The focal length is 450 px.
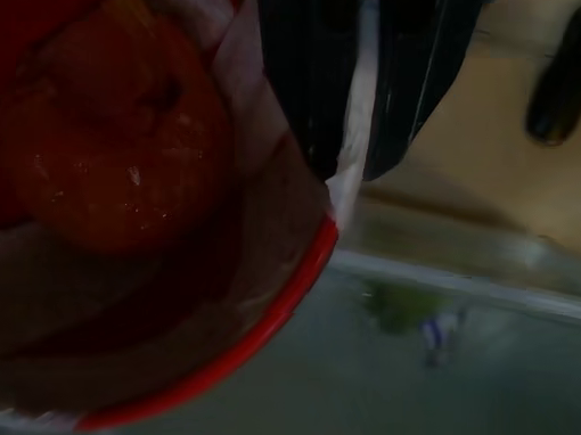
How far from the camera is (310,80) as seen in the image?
0.232 feet

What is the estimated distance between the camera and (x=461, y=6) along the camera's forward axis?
6.5cm

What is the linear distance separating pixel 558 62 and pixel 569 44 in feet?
0.079

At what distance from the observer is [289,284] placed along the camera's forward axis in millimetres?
89

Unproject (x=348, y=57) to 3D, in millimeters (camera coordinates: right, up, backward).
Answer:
(9, 24, -69)

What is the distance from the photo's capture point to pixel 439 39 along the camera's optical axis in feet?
0.221

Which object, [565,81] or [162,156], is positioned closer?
[162,156]

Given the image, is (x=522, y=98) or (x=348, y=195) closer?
(x=348, y=195)

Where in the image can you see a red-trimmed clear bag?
(268, 256)

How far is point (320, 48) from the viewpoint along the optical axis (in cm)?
6.7

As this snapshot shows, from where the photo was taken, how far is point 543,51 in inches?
23.94

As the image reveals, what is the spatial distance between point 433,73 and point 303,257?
0.040 m

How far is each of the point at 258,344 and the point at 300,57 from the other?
0.186 feet

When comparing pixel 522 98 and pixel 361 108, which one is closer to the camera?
pixel 361 108

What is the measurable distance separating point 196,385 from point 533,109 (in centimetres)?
66.2

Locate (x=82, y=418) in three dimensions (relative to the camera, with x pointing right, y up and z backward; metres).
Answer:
(-0.045, -0.043, -0.097)

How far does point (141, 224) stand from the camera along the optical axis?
0.513 feet

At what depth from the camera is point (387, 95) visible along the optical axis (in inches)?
2.91
